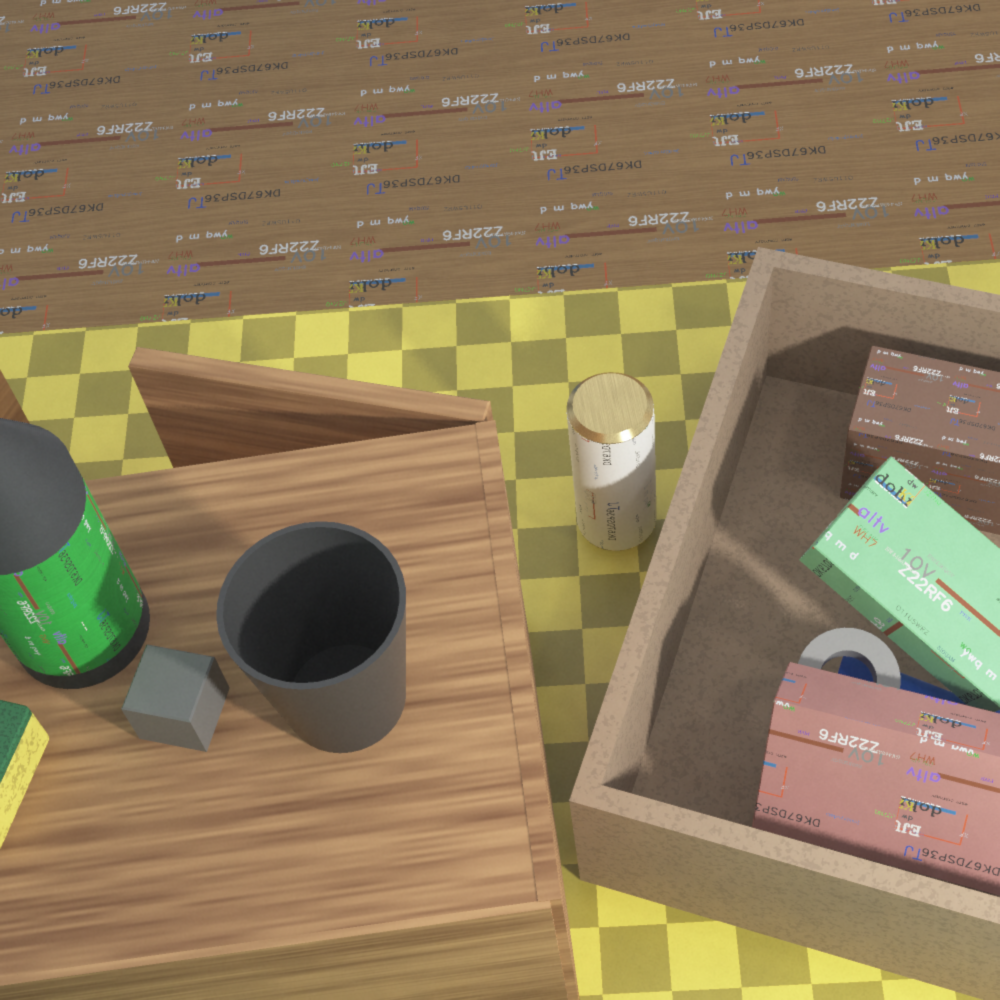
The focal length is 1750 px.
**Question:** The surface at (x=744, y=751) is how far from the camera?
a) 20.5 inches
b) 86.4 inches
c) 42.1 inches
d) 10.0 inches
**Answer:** c

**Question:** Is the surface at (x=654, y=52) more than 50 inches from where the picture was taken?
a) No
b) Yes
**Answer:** b

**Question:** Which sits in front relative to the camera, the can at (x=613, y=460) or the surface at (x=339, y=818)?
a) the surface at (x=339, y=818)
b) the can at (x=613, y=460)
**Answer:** a

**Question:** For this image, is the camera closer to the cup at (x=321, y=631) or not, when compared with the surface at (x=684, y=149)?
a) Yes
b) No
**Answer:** a

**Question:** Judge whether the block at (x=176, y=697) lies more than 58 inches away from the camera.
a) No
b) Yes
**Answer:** a

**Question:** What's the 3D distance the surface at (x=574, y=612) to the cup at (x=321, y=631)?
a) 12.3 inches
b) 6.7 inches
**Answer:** a

